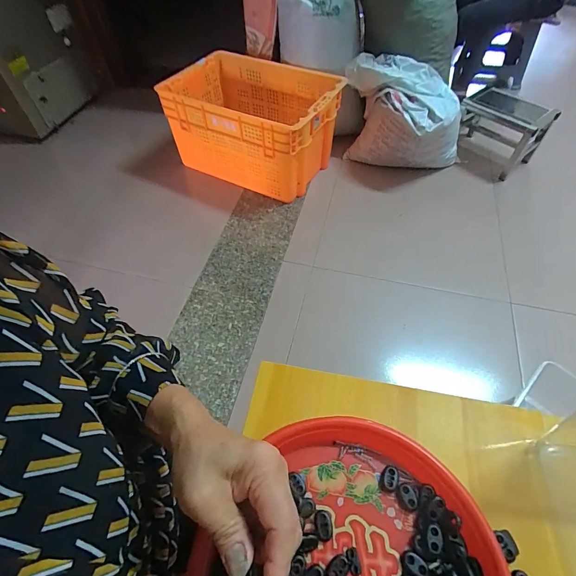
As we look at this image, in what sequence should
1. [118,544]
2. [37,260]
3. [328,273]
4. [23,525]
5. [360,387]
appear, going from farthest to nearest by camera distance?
1. [328,273]
2. [360,387]
3. [37,260]
4. [118,544]
5. [23,525]

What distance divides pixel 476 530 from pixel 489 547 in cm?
1.3

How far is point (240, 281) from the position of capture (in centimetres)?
111.1

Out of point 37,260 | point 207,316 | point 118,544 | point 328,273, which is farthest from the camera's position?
point 328,273

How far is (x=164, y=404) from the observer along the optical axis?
27.6cm

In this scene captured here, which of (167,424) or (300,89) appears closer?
(167,424)

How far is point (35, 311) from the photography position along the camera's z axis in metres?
0.247

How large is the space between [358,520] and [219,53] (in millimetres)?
1739

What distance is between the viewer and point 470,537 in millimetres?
278

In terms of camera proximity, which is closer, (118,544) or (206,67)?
(118,544)

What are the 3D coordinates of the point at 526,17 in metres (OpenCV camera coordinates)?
(1.217, -1.383, 1.740)

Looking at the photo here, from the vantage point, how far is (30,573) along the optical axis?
0.183m

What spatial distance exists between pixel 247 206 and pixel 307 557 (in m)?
1.172

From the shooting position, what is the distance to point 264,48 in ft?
4.777

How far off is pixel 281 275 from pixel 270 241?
133 mm

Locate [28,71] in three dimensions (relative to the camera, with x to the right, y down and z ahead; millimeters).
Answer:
(-1186, -990, 1554)

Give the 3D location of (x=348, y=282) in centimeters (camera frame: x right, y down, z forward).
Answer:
(20.2, -1.9, 114.5)

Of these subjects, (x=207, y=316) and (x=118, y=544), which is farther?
(x=207, y=316)

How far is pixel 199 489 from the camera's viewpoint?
21.2 centimetres

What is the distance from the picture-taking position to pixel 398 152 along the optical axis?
4.369 feet

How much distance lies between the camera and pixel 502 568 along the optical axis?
0.263m

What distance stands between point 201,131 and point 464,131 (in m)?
1.200

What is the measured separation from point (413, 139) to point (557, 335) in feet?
2.633
